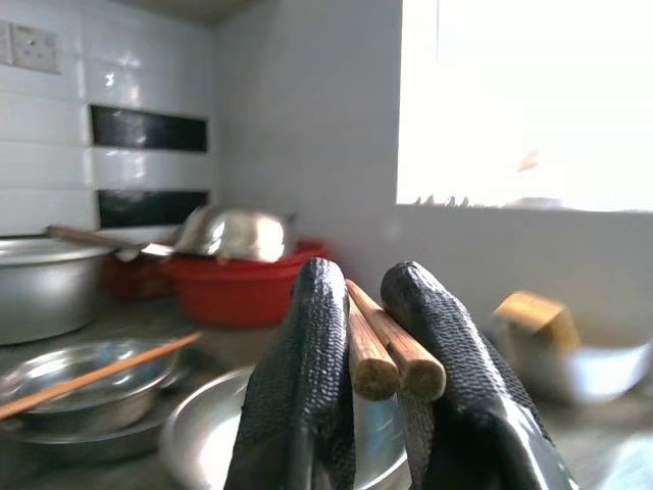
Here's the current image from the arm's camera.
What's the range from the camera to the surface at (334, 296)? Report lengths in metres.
~0.078 m.
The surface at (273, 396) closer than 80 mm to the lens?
Yes.
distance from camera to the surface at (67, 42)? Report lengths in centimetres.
~84.5 cm.
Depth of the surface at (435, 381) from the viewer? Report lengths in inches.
~2.4 in.
